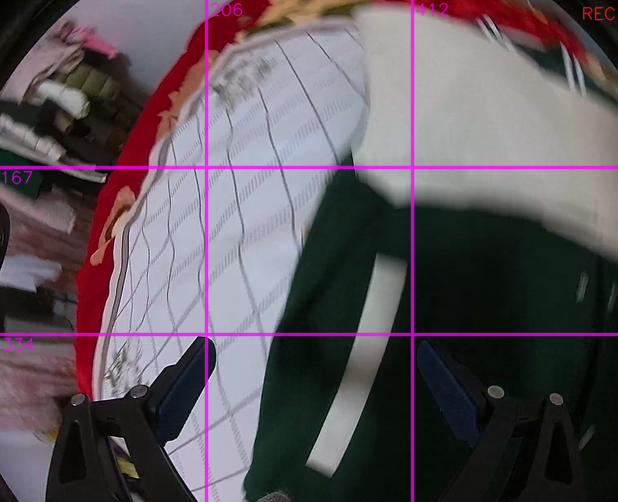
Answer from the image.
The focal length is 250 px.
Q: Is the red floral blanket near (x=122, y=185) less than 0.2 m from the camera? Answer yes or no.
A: no
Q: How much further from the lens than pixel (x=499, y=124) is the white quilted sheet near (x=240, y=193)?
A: 0.08 m
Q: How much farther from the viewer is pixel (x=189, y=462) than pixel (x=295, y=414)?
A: 0.02 m
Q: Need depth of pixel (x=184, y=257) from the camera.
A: 0.23 m
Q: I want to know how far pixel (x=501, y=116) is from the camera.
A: 0.14 m
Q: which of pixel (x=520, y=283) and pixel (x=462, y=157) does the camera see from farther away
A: pixel (x=462, y=157)
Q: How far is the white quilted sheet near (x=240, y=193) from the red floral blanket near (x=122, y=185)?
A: 0.33 m
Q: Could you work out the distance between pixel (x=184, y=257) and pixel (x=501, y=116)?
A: 0.33 m
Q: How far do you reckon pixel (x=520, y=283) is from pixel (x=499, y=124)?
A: 0.14 m
